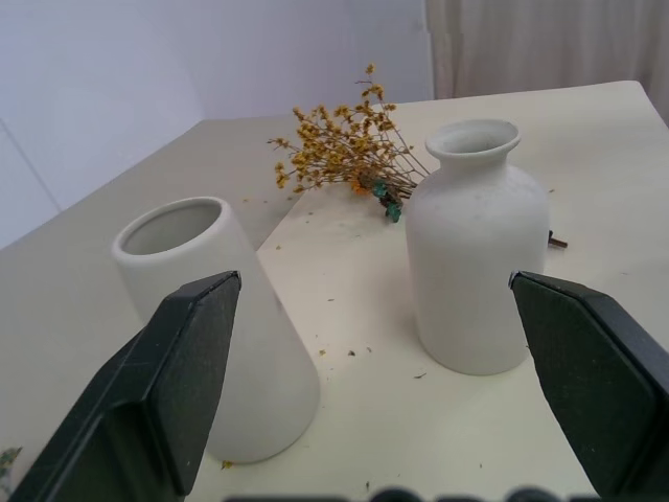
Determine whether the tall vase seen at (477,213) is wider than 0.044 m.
yes
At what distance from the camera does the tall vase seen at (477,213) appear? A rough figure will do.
20 cm
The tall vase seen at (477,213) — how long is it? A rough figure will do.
15 cm
